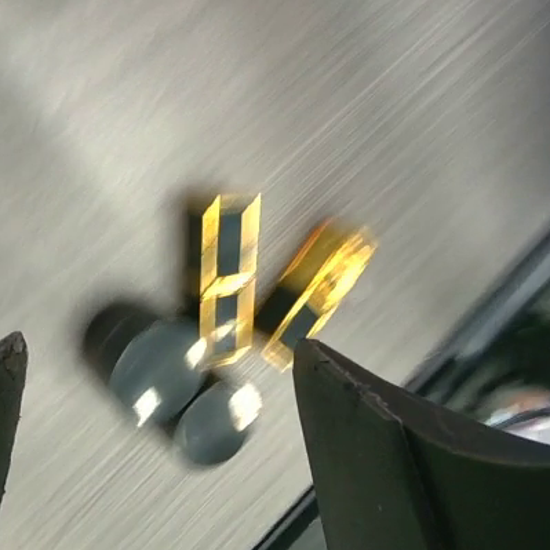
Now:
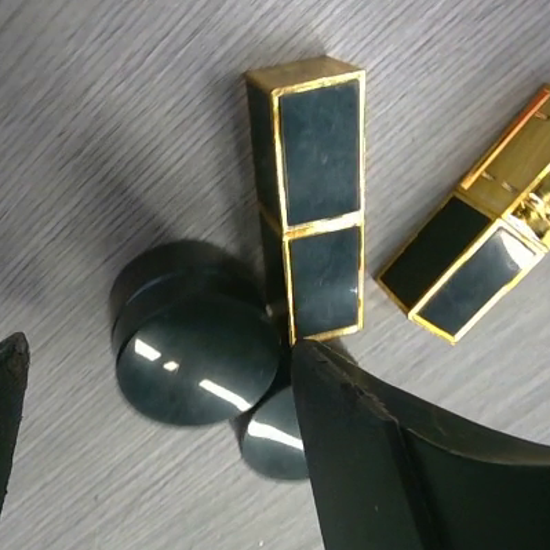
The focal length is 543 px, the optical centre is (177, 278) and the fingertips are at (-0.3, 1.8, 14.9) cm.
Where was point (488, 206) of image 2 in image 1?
[299, 286]
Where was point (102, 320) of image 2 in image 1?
[79, 349]
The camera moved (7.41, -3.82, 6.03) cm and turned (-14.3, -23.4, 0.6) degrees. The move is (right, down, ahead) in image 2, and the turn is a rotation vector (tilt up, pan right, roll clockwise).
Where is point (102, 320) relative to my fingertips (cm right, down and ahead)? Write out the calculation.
In image 1: (79, 349)
Lens distortion: small
Without the rotation = (79, 349) rotated by (14.3, 23.4, -0.6) degrees = (305, 211)
Parallax in x = 305 - 102 = 203 px
Pixels from centre = 305 - 177 = 128 px
Depth = (focal length * move right - pixels from centre * move ahead) / parallax = (543 * 7.41 - 128 * 6.03) / 203 = (4023.63 - 771.84) / 203 = 3251.79 / 203 = 16.0 cm
Right of the camera = (x - centre x) * depth / focal length = (102 - 177) * 16.0 / 543 = -2.2 cm
Down from the camera = (y - centre y) * depth / focal length = (320 - 278) * 16.0 / 543 = 1.2 cm
From the fingertips = (right, down, depth) - fingertips = (-2.2, 1.2, 16.0) - (-0.3, 1.8, 14.9) = (-1.9, -0.6, 1.1) cm
Between the fingers? maybe
